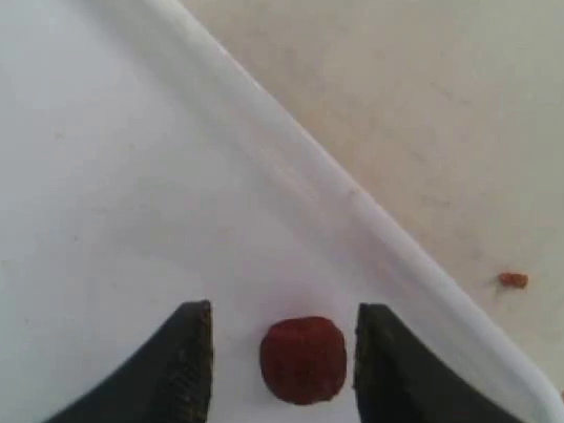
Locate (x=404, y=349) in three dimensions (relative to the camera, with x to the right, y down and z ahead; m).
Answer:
(0.022, 0.025, 0.095)

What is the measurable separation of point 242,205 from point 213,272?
0.02 metres

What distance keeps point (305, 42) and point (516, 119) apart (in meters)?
0.07

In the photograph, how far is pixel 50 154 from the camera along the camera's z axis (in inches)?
6.22

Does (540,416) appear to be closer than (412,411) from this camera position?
No

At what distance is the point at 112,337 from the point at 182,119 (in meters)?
0.07

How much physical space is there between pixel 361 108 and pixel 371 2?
0.03m

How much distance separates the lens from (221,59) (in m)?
0.14

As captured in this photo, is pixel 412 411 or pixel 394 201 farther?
pixel 394 201

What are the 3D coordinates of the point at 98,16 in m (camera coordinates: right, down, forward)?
(-0.053, -0.056, 0.150)

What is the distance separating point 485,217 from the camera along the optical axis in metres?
0.16

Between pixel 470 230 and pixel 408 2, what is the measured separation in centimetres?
7.1

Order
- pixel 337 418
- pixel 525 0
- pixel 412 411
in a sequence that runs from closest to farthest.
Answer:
pixel 412 411 → pixel 525 0 → pixel 337 418

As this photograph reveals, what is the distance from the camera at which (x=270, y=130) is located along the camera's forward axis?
0.15 metres

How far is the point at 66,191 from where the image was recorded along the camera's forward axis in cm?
16.0

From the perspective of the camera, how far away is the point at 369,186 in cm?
15.8

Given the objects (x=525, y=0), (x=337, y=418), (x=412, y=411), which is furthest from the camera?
(x=337, y=418)

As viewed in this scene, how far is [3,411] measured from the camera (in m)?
0.17

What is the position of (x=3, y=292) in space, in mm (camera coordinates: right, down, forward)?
(-89, 26, 167)

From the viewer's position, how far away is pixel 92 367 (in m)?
0.17

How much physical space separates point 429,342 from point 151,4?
132 mm

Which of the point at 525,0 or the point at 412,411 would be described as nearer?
the point at 412,411

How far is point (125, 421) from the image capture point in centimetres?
7.1
